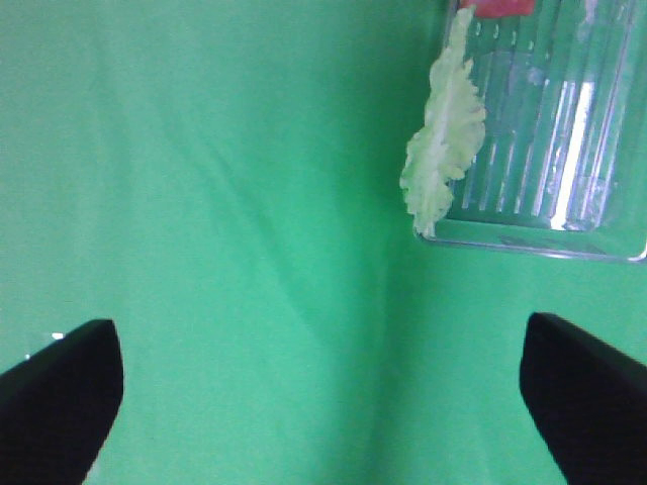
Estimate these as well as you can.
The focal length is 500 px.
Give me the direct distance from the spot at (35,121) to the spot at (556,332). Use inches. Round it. 12 inches
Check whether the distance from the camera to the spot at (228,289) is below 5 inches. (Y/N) N
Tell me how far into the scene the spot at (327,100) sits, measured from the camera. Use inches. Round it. 12 inches
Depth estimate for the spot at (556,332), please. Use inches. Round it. 4 inches
